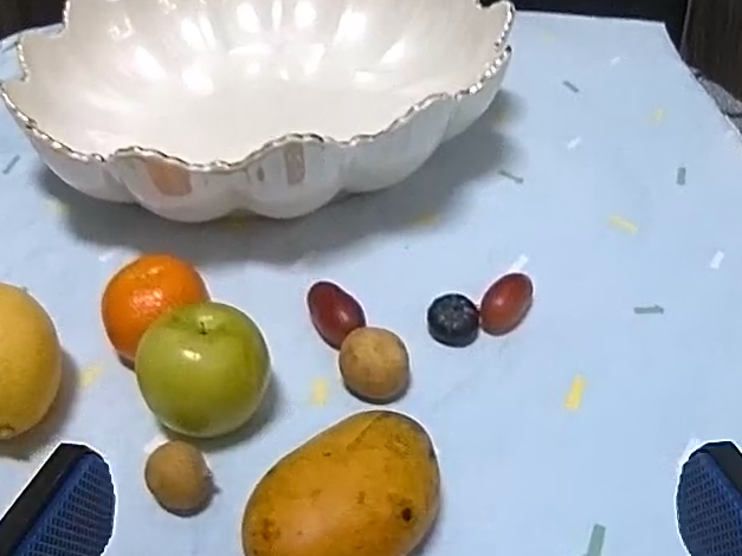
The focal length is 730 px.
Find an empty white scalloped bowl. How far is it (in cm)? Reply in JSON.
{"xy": [255, 102], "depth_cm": 44.1}
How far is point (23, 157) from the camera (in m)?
0.40
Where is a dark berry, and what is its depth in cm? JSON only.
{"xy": [452, 317], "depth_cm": 28.8}
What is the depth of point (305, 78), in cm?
46.5
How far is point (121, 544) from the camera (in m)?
0.21
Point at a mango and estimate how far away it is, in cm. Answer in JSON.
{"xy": [343, 510], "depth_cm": 19.5}
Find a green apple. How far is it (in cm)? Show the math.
Position in the image: (201, 370)
Edges: (179, 304), (228, 436)
Span in pixels = sqrt((228 - 179)**2 + (436 - 304)**2) = 141 px
Real span ~ 4.9 cm
Distance = focal length * real span / span in pixels = 730 * 4.9 / 141 = 25.4 cm
